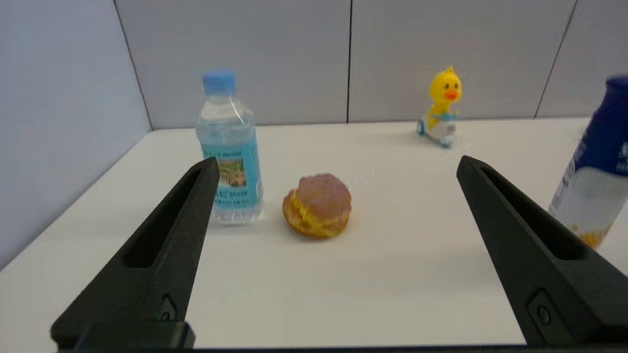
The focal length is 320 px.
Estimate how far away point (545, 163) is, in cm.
49.6
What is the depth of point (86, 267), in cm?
32.5
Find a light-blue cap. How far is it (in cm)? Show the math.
Pixel: (219, 80)
Opposite edges: (203, 82), (234, 82)
Size in the image = 234 − 203 = 31 px
True size ≈ 3.0 cm
Depth = focal length × true size / size in the image = 320 × 3.0 / 31 = 31.0 cm
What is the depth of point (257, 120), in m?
0.65
